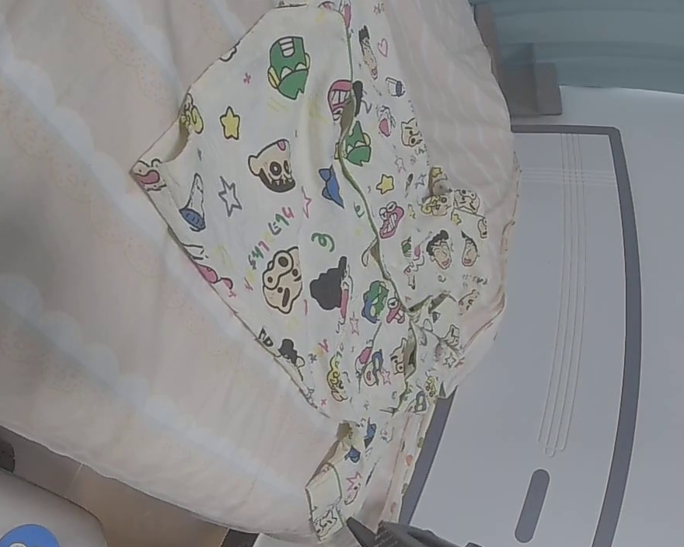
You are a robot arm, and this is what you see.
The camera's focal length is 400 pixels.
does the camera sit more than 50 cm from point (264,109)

no

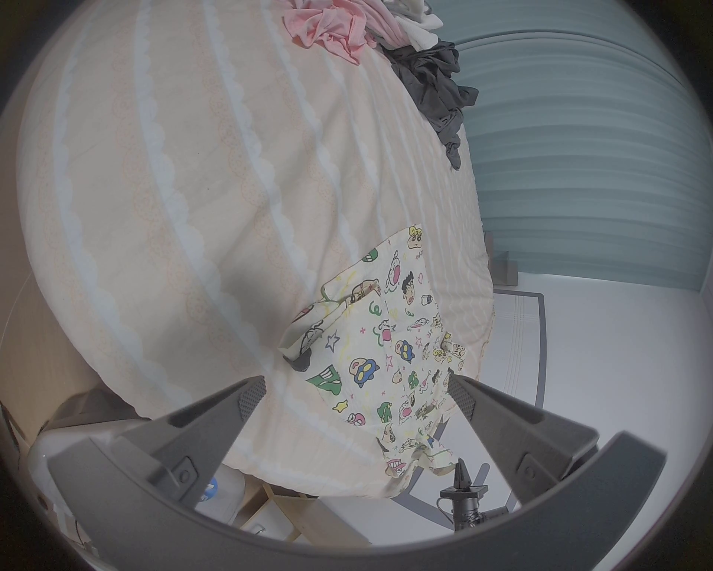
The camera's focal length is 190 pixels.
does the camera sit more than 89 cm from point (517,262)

yes

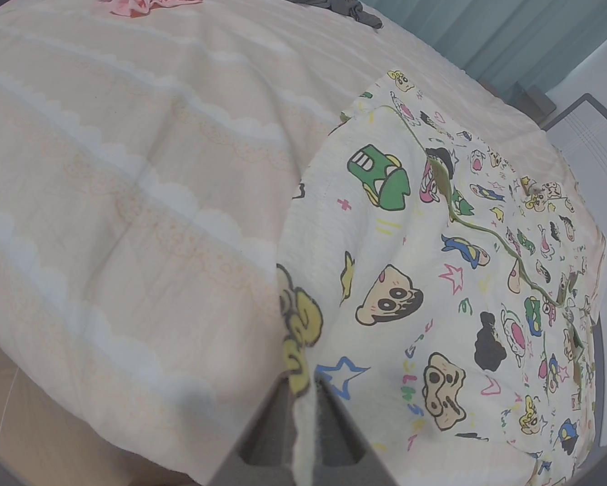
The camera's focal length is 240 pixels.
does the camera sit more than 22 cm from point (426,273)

no

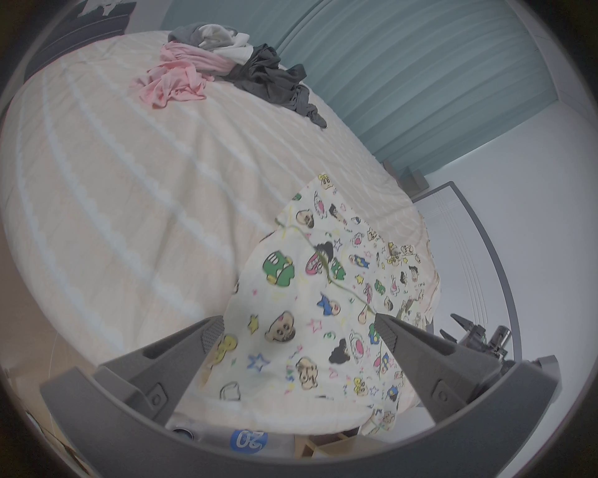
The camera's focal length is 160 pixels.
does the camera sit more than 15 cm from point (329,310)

yes

